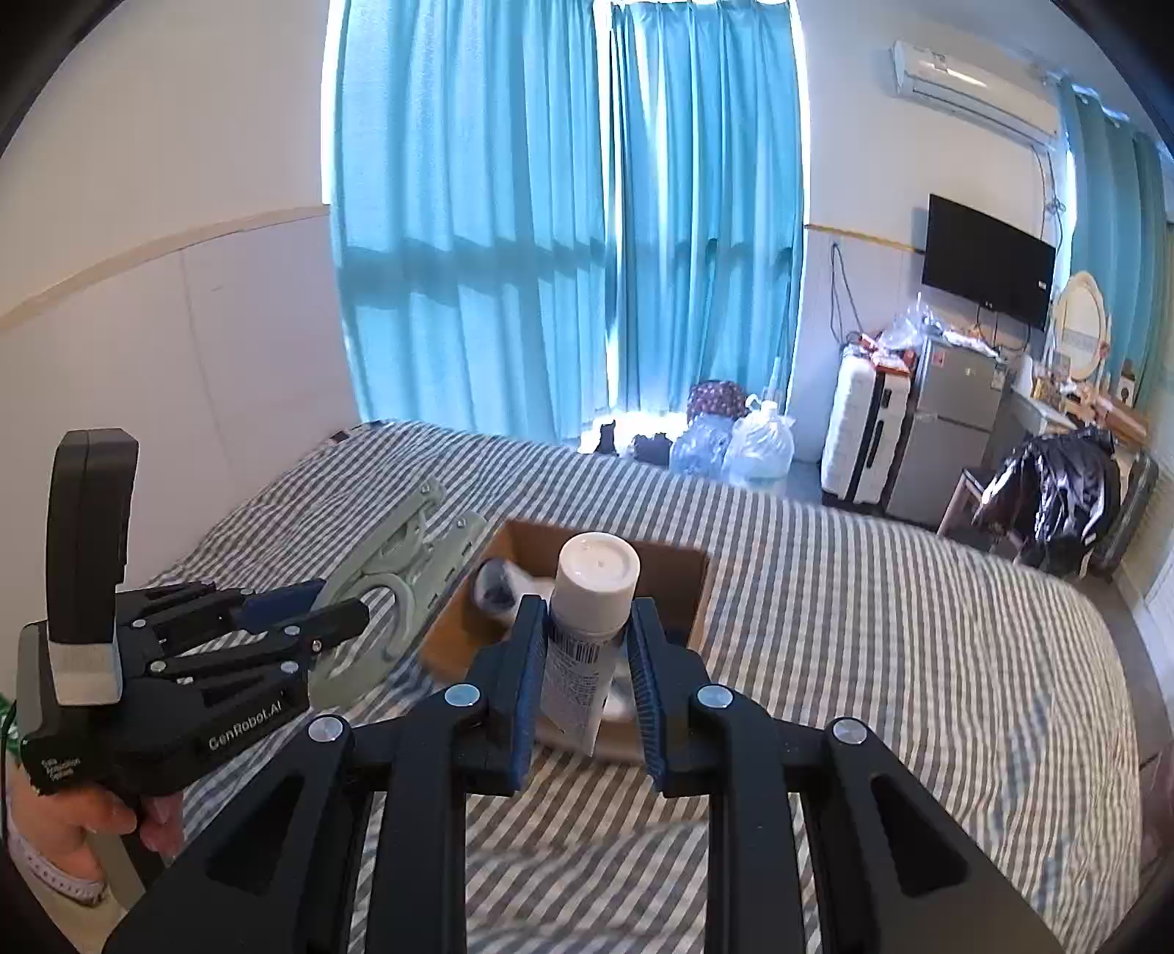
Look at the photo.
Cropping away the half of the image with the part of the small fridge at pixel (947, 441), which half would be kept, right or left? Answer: left
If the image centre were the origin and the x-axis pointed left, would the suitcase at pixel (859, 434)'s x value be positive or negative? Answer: negative
